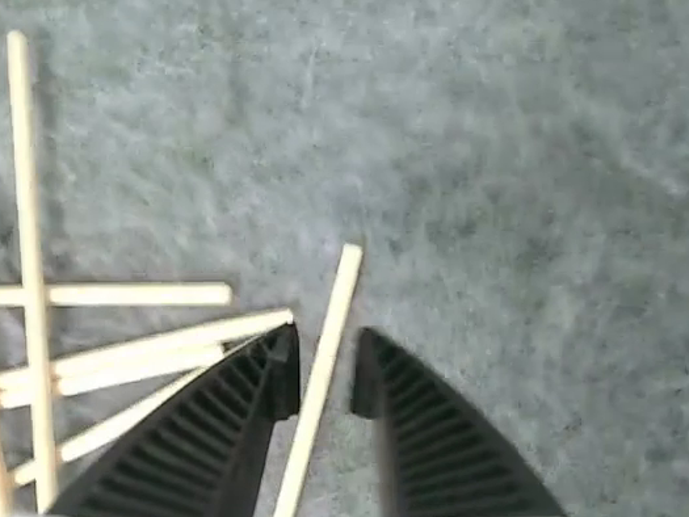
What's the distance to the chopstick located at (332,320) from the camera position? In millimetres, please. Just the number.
178
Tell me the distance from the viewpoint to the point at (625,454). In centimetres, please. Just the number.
16.5
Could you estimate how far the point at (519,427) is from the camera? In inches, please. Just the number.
6.7
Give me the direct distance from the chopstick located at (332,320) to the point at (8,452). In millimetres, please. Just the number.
113
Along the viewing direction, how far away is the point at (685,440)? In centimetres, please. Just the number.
16.3
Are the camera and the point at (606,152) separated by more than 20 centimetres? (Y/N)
N
